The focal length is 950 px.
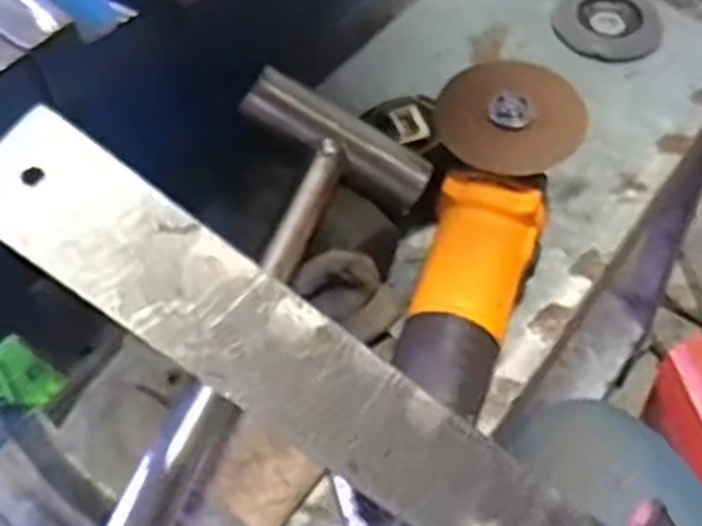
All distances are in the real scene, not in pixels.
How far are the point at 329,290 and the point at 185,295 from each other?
0.239m

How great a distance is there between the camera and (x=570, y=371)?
103.3 centimetres

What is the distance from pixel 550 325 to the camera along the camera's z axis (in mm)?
605

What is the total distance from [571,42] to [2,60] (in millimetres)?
501

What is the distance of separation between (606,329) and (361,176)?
566mm

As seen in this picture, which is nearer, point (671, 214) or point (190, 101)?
point (190, 101)

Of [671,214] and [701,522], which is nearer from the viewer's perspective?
[701,522]

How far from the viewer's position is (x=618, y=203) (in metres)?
0.657

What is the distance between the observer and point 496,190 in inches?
22.67

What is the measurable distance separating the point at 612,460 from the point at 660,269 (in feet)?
1.626

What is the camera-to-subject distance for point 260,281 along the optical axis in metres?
0.349

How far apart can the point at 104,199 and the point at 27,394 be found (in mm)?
295

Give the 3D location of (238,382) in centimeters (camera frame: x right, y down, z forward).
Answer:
(-3.7, 4.1, 34.1)

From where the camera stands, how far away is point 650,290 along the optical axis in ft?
3.435

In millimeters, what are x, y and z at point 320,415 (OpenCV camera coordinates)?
(-9, 54, 349)

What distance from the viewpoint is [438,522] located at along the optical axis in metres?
0.351

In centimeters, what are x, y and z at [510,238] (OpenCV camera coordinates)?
(9.9, -1.5, 57.2)

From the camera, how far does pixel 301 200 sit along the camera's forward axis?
551 mm

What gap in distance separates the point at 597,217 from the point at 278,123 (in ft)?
0.768

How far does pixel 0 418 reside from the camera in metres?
0.583
